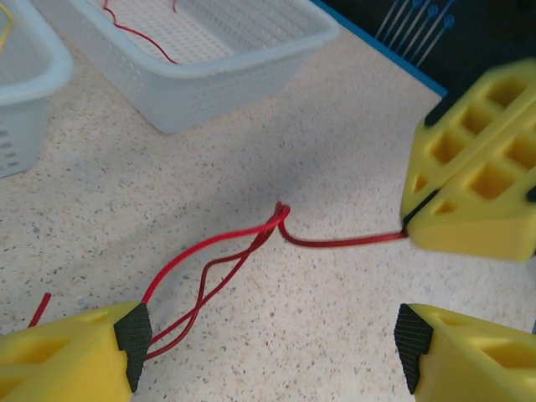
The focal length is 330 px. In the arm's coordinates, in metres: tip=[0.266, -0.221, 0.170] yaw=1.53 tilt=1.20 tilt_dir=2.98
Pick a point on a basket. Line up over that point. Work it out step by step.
Basket: at (254, 52)
Going straight down, the gripper lands: below the image
Offset right in the image ≈ -0.005 m
Offset up in the image ≈ 0.251 m
Image right, in the arm's axes = (cos(yaw), sin(yaw)) = (cos(1.53), sin(1.53)) = (0.041, 0.999)
Image up, in the arm's axes = (-sin(yaw), cos(yaw)) = (-0.999, 0.041)
Move = offset right × image right + offset up × image up = -0.005 × (0.041, 0.999) + 0.251 × (-0.999, 0.041) = (-0.251, 0.005) m
Target = tip + move = (0.266, -0.221) + (-0.251, 0.005) = (0.015, -0.216) m
Length of the move = √((-0.251)² + 0.005²) = 0.251 m
Lined up already (within 0.02 m)? 0.251 ≥ 0.02, so no
